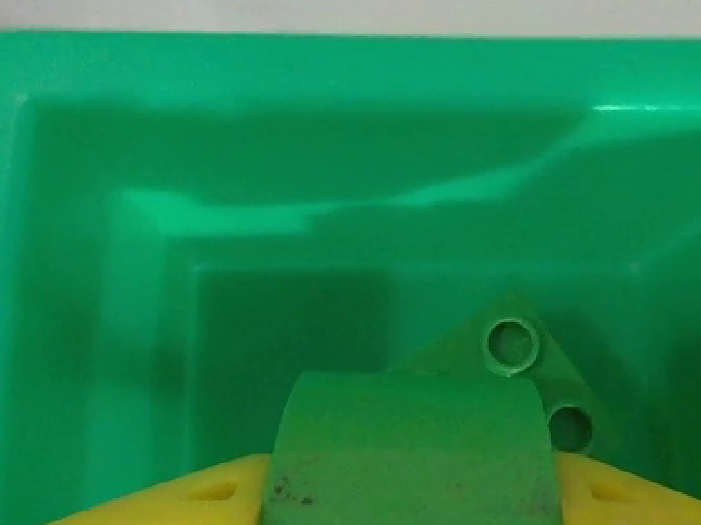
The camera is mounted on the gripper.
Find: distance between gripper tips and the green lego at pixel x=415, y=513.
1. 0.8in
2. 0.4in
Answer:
1. 0.8in
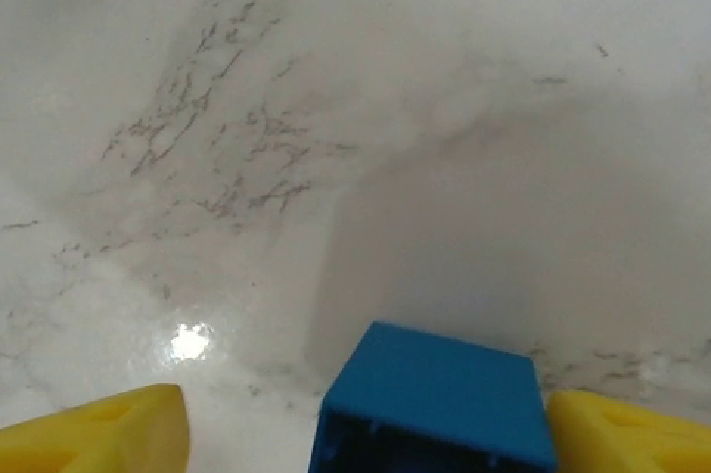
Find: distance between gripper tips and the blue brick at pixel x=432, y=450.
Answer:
0.5in
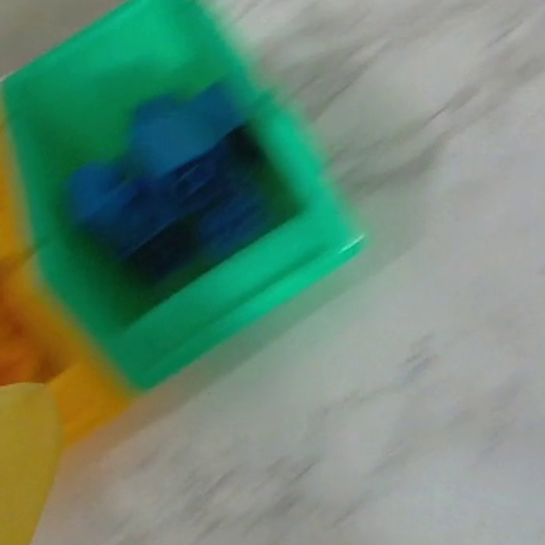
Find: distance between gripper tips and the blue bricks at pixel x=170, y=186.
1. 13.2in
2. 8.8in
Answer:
2. 8.8in
